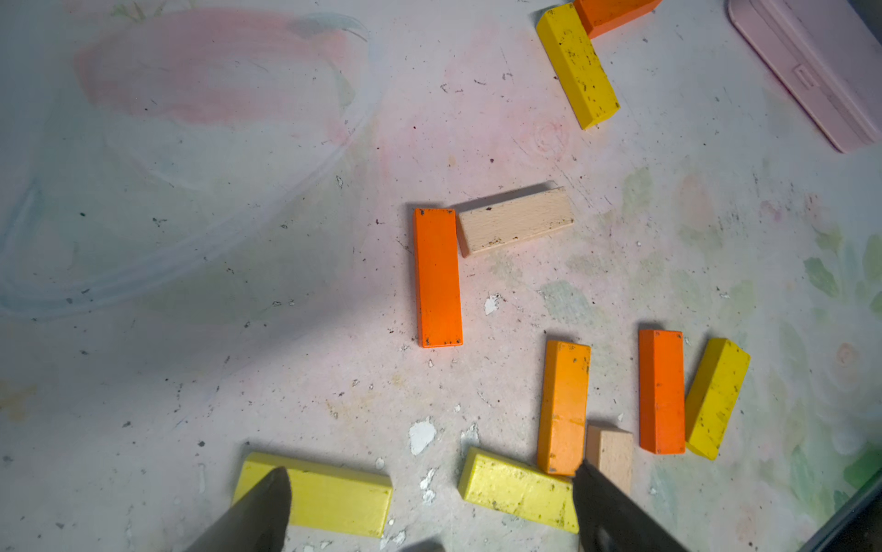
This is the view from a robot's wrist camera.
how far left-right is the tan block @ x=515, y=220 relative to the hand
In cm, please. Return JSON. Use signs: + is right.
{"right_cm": 6.0}
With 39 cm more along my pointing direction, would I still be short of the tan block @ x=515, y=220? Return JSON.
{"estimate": false}
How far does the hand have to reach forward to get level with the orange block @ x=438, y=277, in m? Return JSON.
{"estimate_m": 0.127}
